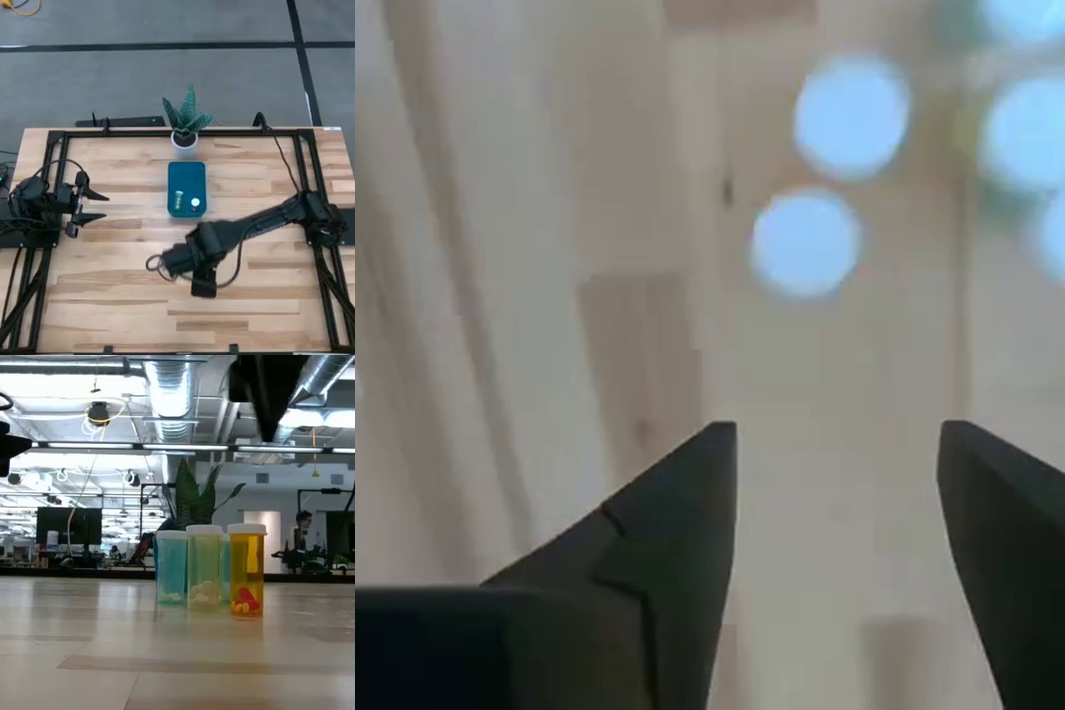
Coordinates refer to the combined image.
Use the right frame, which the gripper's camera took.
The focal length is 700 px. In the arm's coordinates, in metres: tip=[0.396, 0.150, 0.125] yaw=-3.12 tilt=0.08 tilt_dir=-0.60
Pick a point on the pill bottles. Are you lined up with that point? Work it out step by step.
Pill bottles: pixel (1042, 132)
Where the gripper would land: (833, 261)
Error right in the picture ≈ 0.046 m
Error up in the picture ≈ 0.045 m
Picture right, in the arm's axes = (cos(yaw), sin(yaw)) = (cos(-3.12), sin(-3.12)) = (-1.000, -0.022)
Picture up, in the arm's axes = (-sin(yaw), cos(yaw)) = (0.022, -1.000)
Move = error right × picture right + error up × picture up = 0.046 × (-1.000, -0.022) + 0.045 × (0.022, -1.000) = (-0.045, -0.046) m
Goal = tip + move = (0.396, 0.150) + (-0.045, -0.046) = (0.351, 0.104) m
Length of the move = √((-0.045)² + (-0.046)²) = 0.064 m
Lined up (within 0.02 m)? 0.064 ≥ 0.02, so no
